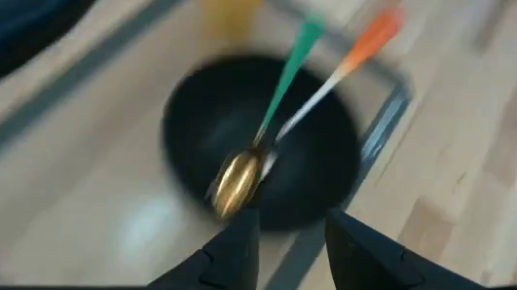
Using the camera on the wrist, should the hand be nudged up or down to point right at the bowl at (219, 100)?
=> In the gripper's camera frame, the direction toward the bowl at (219, 100) is up.
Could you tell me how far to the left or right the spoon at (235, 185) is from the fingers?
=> The left-right offset of the spoon at (235, 185) with respect to the end effector is 3.7 centimeters left.
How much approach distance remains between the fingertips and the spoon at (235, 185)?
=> The along-axis distance from the fingertips to the spoon at (235, 185) works out to 14.9 centimeters.
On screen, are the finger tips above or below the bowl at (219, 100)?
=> The finger tips appear below the bowl at (219, 100) in the picture.
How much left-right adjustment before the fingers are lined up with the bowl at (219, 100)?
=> The lateral shift required before the jaws line up with the bowl at (219, 100) is 5.2 centimeters left.
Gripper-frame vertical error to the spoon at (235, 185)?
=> For the arm to point straight at the spoon at (235, 185), its up/down shift in the gripper's frame is 4.7 centimeters down.
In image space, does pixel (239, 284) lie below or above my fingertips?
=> Pixel (239, 284) appears below the fingertips in the photo.
